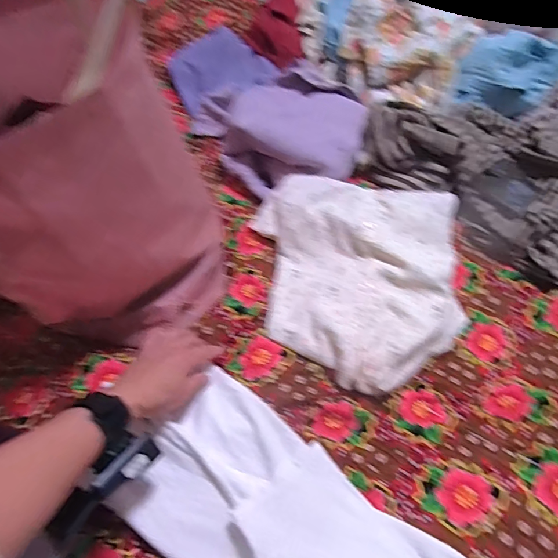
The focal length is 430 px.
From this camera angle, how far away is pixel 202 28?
3.024ft

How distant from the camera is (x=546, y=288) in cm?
61.6

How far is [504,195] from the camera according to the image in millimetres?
650

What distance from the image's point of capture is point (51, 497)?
349 millimetres

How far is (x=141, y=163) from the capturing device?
449 mm

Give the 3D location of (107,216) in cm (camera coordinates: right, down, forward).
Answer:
(-18.0, -6.5, 45.0)

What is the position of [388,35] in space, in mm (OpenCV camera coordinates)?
(185, -413, 728)

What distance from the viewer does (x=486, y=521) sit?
454 millimetres

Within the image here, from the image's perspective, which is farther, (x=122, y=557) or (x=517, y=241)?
(x=517, y=241)

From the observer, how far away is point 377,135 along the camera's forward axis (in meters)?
0.681

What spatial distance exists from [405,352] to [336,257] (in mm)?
162

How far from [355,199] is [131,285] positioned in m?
0.334

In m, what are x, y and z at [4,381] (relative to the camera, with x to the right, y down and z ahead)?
(-0.364, 0.136, 0.571)

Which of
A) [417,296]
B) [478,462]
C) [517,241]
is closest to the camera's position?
[478,462]

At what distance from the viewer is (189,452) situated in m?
0.491

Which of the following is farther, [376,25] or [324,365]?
[376,25]

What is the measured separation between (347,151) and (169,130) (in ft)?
1.099

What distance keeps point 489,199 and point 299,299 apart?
34.1 centimetres

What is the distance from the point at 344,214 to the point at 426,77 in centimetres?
31.2

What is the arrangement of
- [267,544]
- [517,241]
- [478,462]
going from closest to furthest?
[267,544] < [478,462] < [517,241]

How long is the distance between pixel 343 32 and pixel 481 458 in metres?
0.701

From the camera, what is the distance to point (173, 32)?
918mm

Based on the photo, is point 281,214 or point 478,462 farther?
point 281,214
